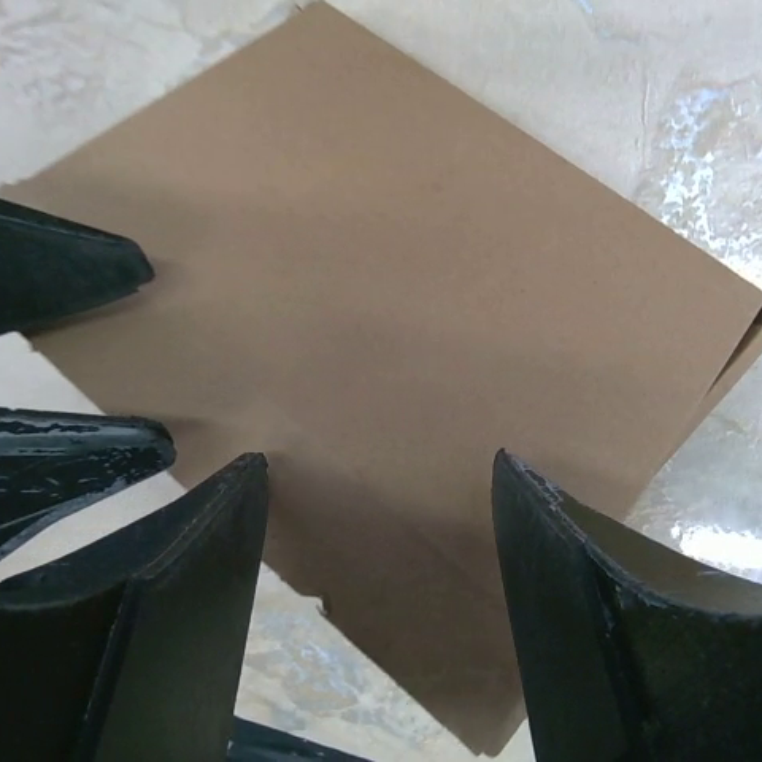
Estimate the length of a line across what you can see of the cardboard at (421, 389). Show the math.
Physical size ≈ 18.6 cm
Edge pixels: (72, 156), (613, 517)
Size in pixels = √((613 − 72)² + (517 − 156)²) = 650 px
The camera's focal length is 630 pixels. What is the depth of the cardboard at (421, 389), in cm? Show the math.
Distance = focal length × physical size ÷ size in pixels = 630 × 18.6 ÷ 650 = 18.0 cm
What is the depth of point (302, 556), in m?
0.147
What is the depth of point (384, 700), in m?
0.276
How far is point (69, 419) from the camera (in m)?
0.116
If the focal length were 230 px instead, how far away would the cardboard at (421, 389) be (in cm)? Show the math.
Distance = focal length × physical size ÷ size in pixels = 230 × 18.6 ÷ 650 = 6.6 cm
